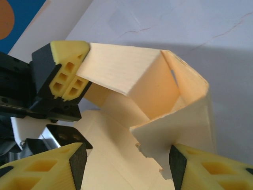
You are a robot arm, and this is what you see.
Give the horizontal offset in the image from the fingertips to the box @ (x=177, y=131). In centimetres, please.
Right: 2.8 cm

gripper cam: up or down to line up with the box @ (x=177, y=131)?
Up

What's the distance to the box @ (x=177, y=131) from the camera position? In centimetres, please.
Roughly 8.6 cm

